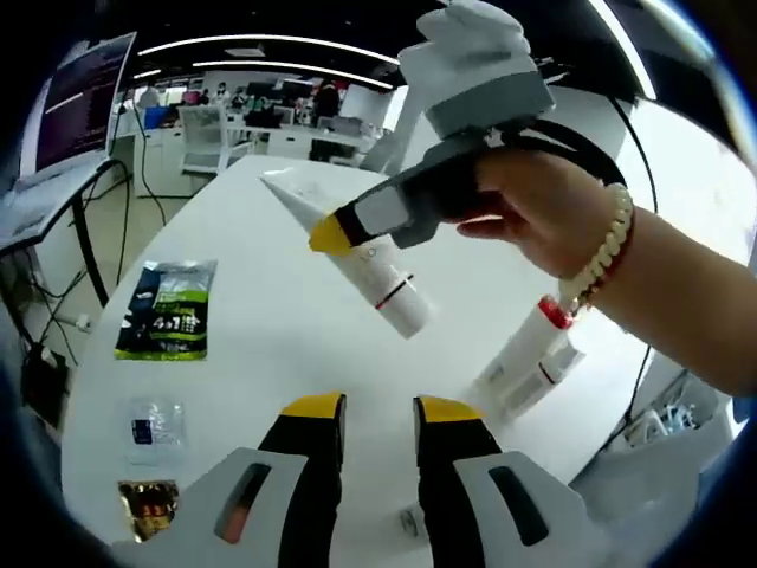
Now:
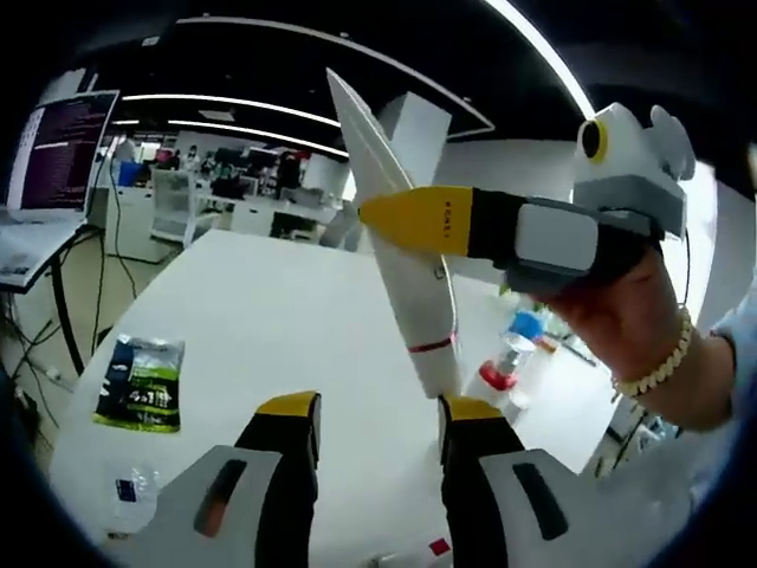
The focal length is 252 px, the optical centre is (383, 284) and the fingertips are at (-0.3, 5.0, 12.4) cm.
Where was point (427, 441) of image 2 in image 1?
[470, 379]
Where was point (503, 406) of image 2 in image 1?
[554, 351]
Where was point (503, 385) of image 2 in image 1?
[562, 322]
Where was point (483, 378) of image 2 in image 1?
[543, 312]
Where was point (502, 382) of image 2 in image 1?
[561, 319]
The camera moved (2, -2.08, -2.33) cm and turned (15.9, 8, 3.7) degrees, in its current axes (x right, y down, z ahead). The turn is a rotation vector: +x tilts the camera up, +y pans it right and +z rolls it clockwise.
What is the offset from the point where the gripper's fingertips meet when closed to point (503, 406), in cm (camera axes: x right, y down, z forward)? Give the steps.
Match in image 1: (554, 351)
Lens distortion: too large to triangulate
Estimated depth ≈ 20.2 cm
Right of the camera ≈ 11.6 cm
Down from the camera ≈ 11.8 cm
Offset = (right, down, depth) − fingertips = (11.6, 11.8, 20.2) − (-0.3, 5.0, 12.4) = (11.9, 6.8, 7.8) cm
Between the fingers? no
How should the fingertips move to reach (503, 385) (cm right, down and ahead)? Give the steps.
Match in image 1: (562, 322)
Lens distortion: too large to triangulate
Estimated depth ≈ 20.9 cm
Right of the camera ≈ 11.6 cm
Down from the camera ≈ 9.7 cm
Offset = (right, down, depth) − fingertips = (11.6, 9.7, 20.9) − (-0.3, 5.0, 12.4) = (11.9, 4.7, 8.5) cm
Between the fingers? no
